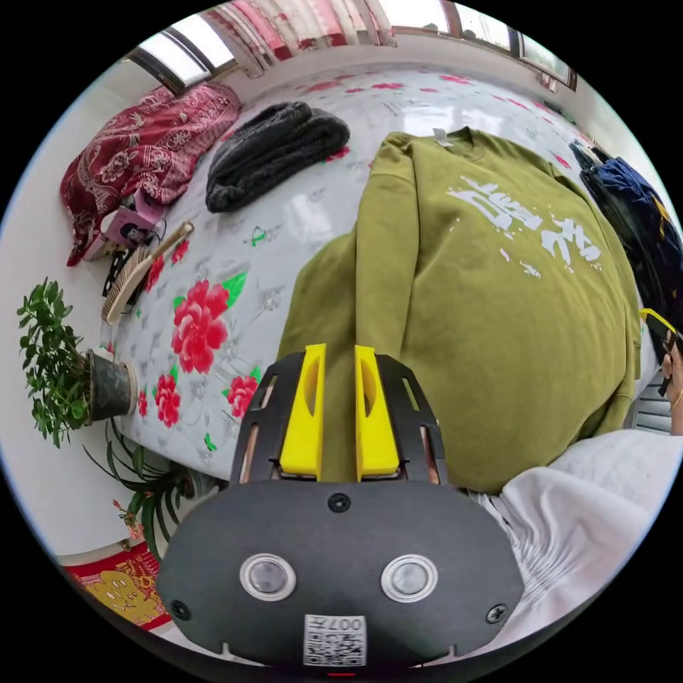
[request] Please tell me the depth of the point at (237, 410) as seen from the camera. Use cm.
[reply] ~28.7 cm.
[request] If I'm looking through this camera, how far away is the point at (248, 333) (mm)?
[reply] ~301 mm.
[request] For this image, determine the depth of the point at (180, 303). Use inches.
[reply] ~14.1 in.
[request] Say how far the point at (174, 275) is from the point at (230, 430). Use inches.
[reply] ~16.5 in.
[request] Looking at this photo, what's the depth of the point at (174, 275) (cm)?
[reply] ~38.3 cm.
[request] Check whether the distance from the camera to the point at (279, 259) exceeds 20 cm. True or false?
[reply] True.
